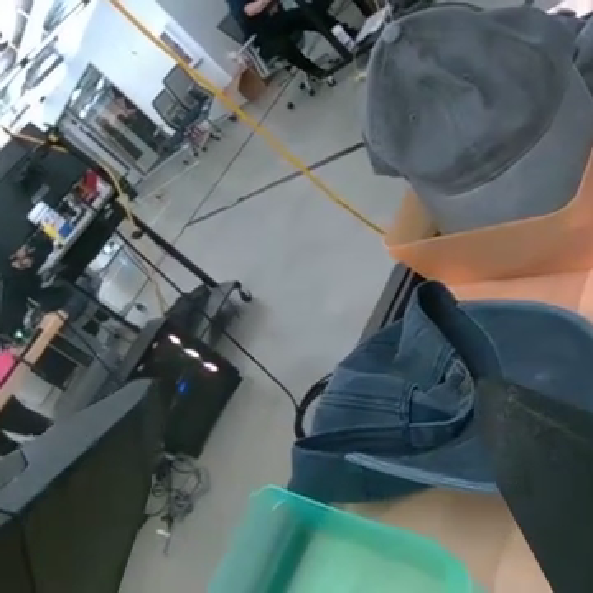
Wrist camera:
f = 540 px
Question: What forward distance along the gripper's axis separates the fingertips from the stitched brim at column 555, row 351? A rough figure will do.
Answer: 23 cm

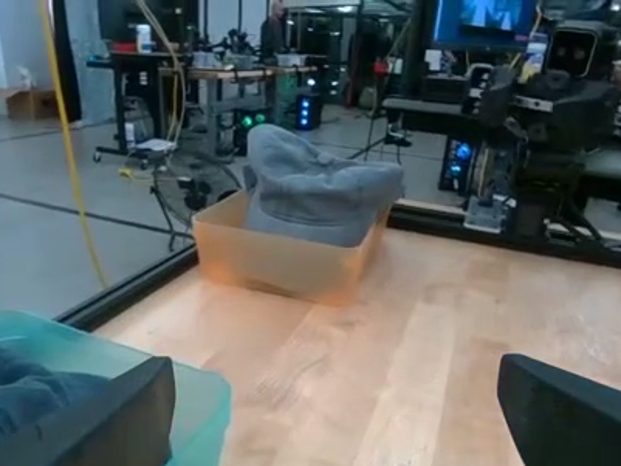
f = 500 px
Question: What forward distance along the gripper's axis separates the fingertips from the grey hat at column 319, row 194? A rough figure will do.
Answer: 44 cm

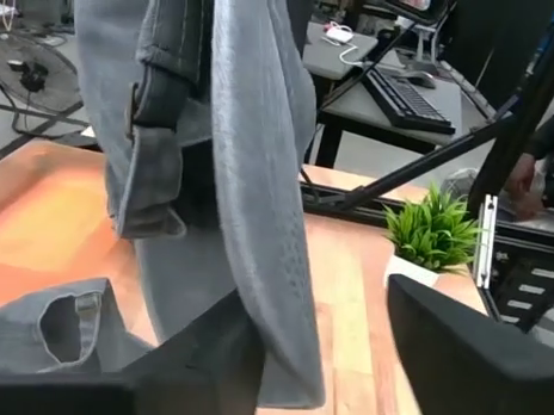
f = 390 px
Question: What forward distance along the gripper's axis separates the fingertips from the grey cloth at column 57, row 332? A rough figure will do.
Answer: 20 cm

